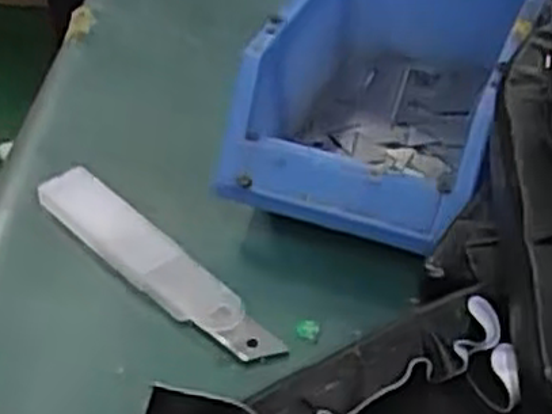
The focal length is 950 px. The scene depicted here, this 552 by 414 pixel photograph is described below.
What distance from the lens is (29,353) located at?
0.423m

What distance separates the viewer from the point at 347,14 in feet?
1.735

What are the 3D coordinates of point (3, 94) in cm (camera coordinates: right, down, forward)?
(-45.7, -19.0, 165.4)

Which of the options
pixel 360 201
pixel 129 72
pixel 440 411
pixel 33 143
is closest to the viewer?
pixel 440 411

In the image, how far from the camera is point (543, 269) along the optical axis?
28.1cm

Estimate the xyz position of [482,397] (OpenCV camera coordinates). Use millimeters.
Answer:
(69, 64, 311)

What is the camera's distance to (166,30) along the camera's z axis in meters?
0.590

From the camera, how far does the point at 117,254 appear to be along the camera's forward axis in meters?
0.442

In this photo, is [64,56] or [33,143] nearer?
[33,143]

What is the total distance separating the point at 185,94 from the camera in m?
0.541

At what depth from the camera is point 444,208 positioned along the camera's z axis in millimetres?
403

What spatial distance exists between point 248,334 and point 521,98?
0.151 m

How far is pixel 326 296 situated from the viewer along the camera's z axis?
1.396 ft

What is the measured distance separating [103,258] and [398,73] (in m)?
0.205

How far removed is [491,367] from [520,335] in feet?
0.049

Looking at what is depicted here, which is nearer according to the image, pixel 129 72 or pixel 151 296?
pixel 151 296

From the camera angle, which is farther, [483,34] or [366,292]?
[483,34]

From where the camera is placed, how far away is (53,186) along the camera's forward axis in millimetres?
464

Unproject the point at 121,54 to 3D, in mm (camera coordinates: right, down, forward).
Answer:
(-91, -90, 573)

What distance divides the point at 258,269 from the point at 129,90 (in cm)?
16.2

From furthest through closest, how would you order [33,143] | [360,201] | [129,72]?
[129,72] → [33,143] → [360,201]

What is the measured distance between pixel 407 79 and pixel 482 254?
198 millimetres

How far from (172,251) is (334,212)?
0.075 metres
